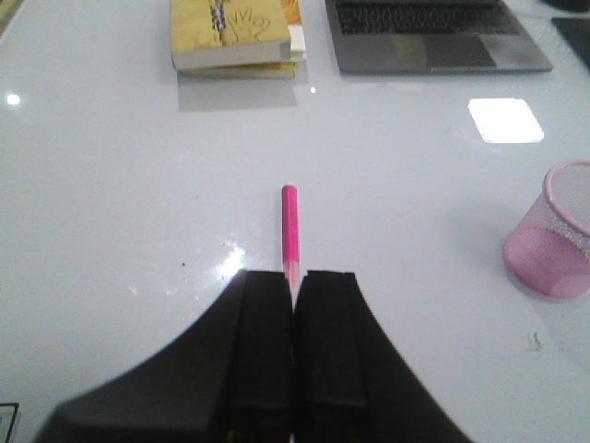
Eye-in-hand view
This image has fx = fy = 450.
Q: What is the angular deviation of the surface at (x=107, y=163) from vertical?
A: Roughly 90 degrees
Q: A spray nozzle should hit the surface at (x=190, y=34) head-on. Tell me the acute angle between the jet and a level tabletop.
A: Roughly 86 degrees
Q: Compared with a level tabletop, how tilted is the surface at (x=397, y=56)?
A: Roughly 0 degrees
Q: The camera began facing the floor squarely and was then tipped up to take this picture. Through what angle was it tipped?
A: Roughly 38 degrees
